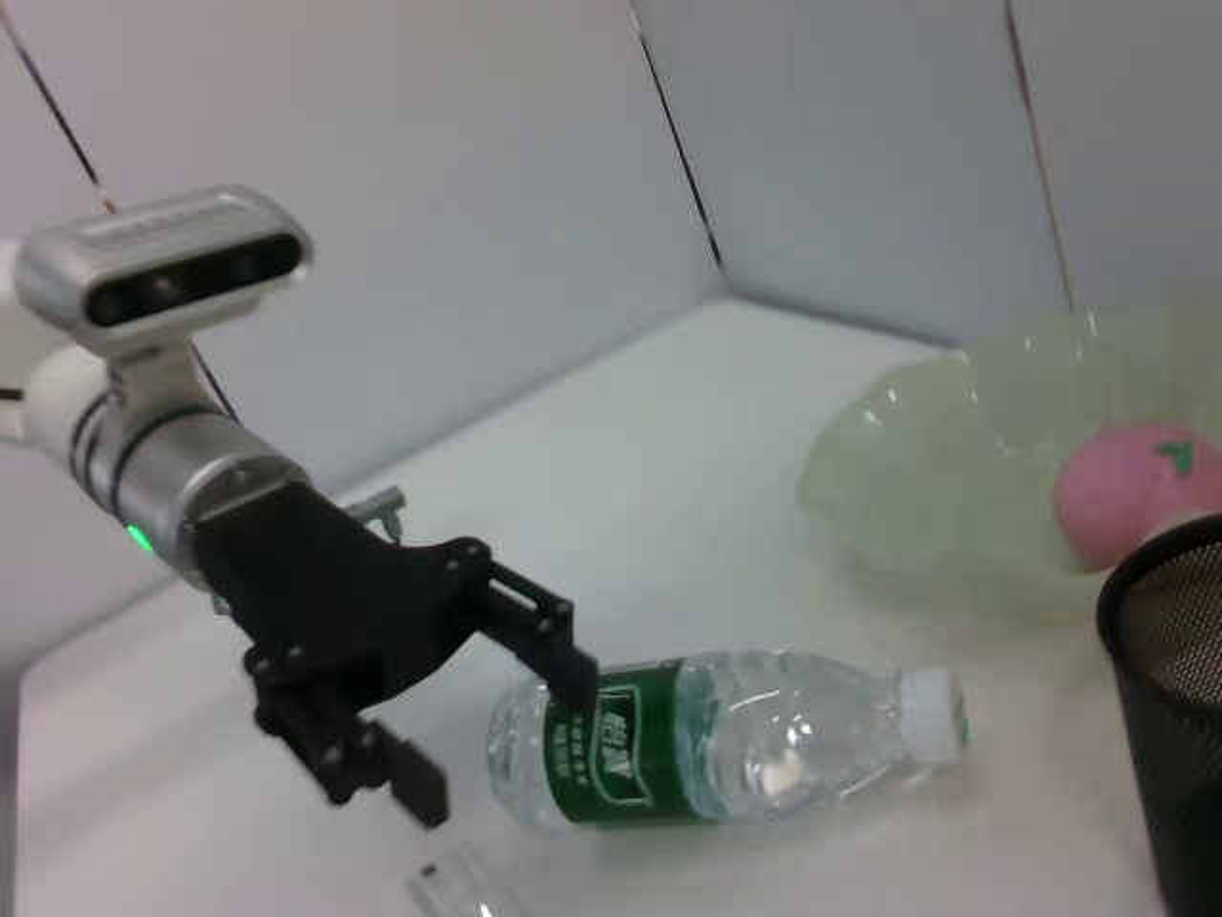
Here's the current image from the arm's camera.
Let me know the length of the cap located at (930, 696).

32 mm

